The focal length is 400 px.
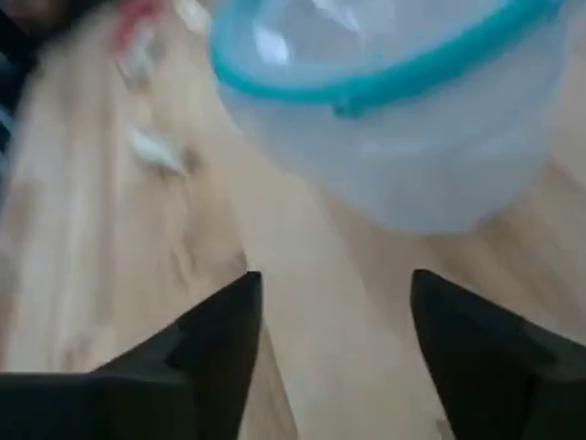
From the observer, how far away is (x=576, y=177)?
5.65 inches

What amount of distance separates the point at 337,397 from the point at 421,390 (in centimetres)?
3.1

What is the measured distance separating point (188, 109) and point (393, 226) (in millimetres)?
217

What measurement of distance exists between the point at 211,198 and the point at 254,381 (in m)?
0.12

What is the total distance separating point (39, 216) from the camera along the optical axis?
351mm

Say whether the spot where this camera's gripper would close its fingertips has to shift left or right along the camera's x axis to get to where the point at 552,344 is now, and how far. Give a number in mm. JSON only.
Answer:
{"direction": "right", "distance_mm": 30}

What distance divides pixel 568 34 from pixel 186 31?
0.35 metres

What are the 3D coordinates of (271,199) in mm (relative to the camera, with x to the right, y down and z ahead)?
(-12, -11, 220)

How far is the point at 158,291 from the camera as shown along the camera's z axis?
224mm

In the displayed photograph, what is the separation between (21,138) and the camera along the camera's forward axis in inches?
19.31

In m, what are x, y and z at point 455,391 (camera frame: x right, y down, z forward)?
(0.034, 0.036, 0.082)

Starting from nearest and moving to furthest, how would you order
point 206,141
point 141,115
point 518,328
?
point 518,328
point 206,141
point 141,115

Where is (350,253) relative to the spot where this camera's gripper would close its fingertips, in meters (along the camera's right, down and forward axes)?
(0.013, -0.004, 0.067)

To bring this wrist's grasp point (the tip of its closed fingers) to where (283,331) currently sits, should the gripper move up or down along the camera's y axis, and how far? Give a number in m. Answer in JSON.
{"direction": "down", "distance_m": 0.029}

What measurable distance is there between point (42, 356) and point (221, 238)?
0.14m

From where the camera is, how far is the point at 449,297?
0.09 m

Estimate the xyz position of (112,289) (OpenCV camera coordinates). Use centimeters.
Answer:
(-11.1, 4.2, 24.6)

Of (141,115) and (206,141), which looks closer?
(206,141)

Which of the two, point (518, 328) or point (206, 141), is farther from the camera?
point (206, 141)

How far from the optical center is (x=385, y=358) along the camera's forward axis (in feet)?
0.47

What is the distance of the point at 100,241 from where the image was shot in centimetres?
28.2

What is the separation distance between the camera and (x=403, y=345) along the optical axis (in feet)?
0.47

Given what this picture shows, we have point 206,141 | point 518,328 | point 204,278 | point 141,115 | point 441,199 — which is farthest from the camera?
point 141,115

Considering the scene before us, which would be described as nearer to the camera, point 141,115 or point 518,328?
point 518,328

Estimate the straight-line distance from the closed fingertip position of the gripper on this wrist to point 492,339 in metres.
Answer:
0.05

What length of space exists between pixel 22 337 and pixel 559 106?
0.33m

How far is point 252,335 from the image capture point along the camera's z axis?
92 mm
